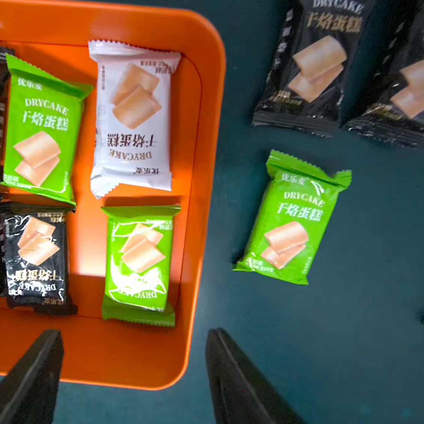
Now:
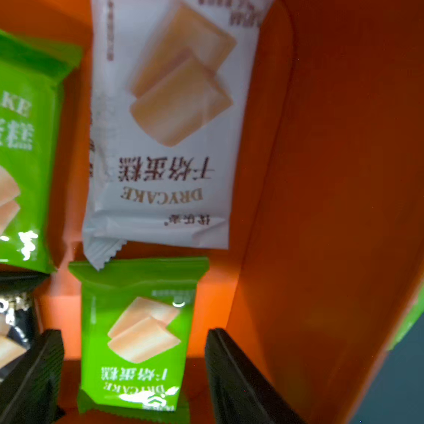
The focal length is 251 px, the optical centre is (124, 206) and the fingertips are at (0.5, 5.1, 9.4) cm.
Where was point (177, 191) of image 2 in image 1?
[138, 153]
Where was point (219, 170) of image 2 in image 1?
[159, 142]
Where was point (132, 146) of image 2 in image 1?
[114, 128]
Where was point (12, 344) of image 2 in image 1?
[52, 245]
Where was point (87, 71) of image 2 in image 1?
[94, 96]
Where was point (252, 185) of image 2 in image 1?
[187, 156]
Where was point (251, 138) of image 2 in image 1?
[184, 129]
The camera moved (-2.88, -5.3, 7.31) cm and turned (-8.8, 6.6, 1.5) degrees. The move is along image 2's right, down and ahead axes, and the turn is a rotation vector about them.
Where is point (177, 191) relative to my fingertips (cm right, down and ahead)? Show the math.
Same point in image 1: (138, 153)
Lens distortion: small
With the camera's turn undone = (138, 153) rotated by (8.8, -6.6, -1.5) degrees = (107, 111)
Disparity in y = 111 − 191 = -80 px
Pixels from centre = 111 − 206 = -95 px
Depth = (focal length × move down − pixels from centre × move ahead) ÷ disparity = (251 × (-5.3) − (-95) × 7.31) ÷ (-80) = (-1330.3 − (-694.45)) ÷ (-80) = -635.85 ÷ (-80) = 7.9 cm
Right of the camera = (x − centre x) × depth ÷ focal length = (177 − 124) × 7.9 ÷ 251 = 1.7 cm
Down from the camera = (y − centre y) × depth ÷ focal length = (191 − 206) × 7.9 ÷ 251 = -0.5 cm
Offset = (right, down, depth) − fingertips = (1.7, -0.5, 7.9) − (0.5, 5.1, 9.4) = (1.2, -5.6, -1.5) cm
Between the fingers? no
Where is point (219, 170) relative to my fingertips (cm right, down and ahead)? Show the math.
Same point in image 1: (159, 142)
Lens distortion: small
With the camera's turn undone = (159, 142) rotated by (8.8, -6.6, -1.5) degrees = (129, 99)
Disparity in x = 129 − 219 = -90 px
Pixels from centre = 129 − 124 = 5 px
Depth = (focal length × move right − pixels from centre × move ahead) ÷ disparity = (251 × (-2.88) − 5 × 7.31) ÷ (-90) = (-722.88 − 36.55) ÷ (-90) = -759.43 ÷ (-90) = 8.4 cm
Right of the camera = (x − centre x) × depth ÷ focal length = (219 − 124) × 8.4 ÷ 251 = 3.2 cm
Down from the camera = (y − centre y) × depth ÷ focal length = (170 − 206) × 8.4 ÷ 251 = -1.2 cm
Offset = (right, down, depth) − fingertips = (3.2, -1.2, 8.4) − (0.5, 5.1, 9.4) = (2.7, -6.3, -1.0) cm
Between the fingers? no
